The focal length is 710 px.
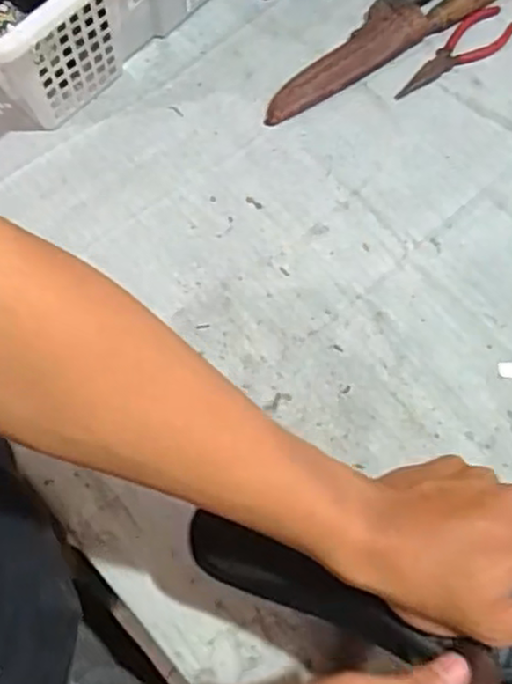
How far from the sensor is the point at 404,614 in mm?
382

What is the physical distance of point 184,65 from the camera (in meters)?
0.71

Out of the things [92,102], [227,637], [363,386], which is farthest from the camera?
[92,102]

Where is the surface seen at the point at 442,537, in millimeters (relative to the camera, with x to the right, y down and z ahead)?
(97, 100, 374)

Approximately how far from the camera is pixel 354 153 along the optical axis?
26.33 inches

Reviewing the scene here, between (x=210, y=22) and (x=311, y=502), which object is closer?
(x=311, y=502)

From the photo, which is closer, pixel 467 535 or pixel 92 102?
pixel 467 535

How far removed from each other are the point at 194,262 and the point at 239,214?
2.48 inches

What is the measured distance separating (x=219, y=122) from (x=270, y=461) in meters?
0.44

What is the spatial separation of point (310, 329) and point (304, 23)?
33.4 cm

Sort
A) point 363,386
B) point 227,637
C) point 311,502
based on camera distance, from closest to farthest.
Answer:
point 311,502 → point 227,637 → point 363,386

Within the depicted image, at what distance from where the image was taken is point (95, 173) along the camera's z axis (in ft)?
2.21

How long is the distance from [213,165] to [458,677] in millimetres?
479

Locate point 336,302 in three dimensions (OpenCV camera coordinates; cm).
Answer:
(7.2, -3.6, 63.4)

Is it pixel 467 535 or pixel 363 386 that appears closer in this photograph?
pixel 467 535

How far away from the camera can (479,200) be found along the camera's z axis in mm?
658

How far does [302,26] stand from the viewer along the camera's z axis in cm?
71.5

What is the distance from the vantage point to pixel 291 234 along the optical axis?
65.0cm

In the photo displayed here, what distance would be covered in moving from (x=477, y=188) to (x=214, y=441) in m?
0.45

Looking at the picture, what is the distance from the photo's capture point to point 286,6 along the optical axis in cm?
72.2

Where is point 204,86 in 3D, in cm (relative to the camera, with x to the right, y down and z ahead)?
(-5.2, -25.8, 69.8)

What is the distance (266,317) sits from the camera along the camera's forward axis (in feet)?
2.06

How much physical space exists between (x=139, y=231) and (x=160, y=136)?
0.338 feet
